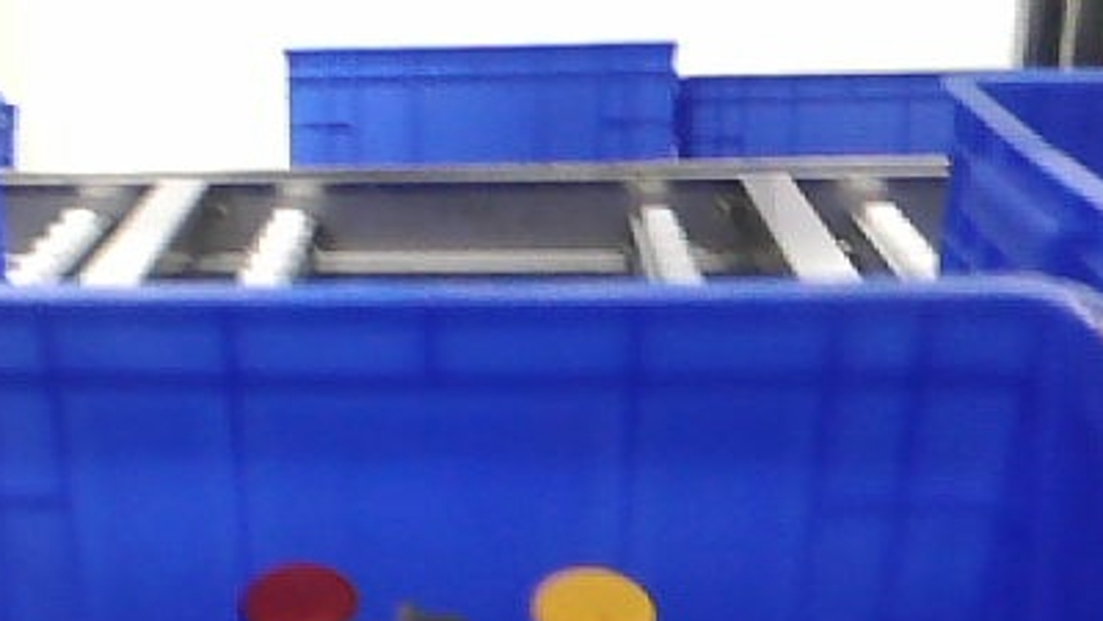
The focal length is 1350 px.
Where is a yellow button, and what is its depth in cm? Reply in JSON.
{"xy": [591, 614], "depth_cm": 42.8}
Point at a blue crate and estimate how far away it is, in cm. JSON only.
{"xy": [415, 103], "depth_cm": 152.7}
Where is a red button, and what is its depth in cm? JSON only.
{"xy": [304, 600], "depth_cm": 44.6}
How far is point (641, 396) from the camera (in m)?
0.463
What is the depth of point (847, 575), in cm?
48.5
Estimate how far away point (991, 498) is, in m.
0.468
